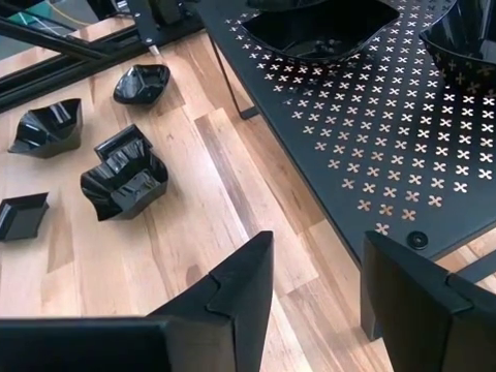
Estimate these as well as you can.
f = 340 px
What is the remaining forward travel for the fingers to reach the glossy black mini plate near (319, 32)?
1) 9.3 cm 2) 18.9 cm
2

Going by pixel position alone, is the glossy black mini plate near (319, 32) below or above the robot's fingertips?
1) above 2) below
1

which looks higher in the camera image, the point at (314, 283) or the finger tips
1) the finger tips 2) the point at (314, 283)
1

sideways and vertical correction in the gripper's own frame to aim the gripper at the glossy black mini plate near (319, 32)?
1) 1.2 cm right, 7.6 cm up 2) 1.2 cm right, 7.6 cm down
1

